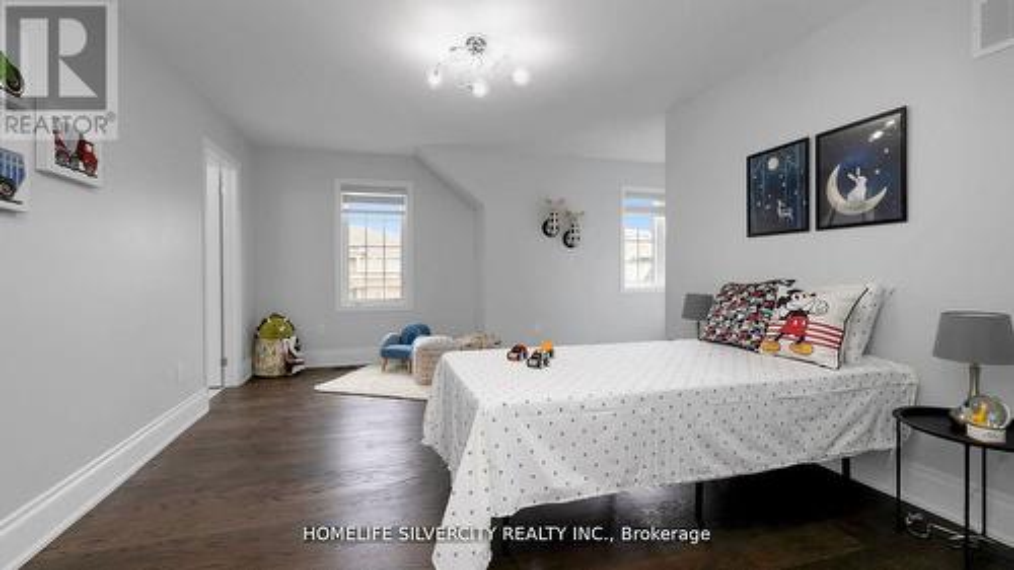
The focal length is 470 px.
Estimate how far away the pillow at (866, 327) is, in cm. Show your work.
Opposite edges: (879, 282), (846, 364)
True size ≈ 43.3 cm
Size in pixels = √((879 - 846)² + (364 - 282)²) = 88 px
Depth = focal length · true size / size in pixels = 470 · 43.3 / 88 = 231.3 cm
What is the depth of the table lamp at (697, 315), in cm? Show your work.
Opposite edges: (712, 294), (696, 337)
True size ≈ 32.8 cm
Size in pixels = √((712 - 696)² + (337 - 294)²) = 46 px
Depth = focal length · true size / size in pixels = 470 · 32.8 / 46 = 335.1 cm
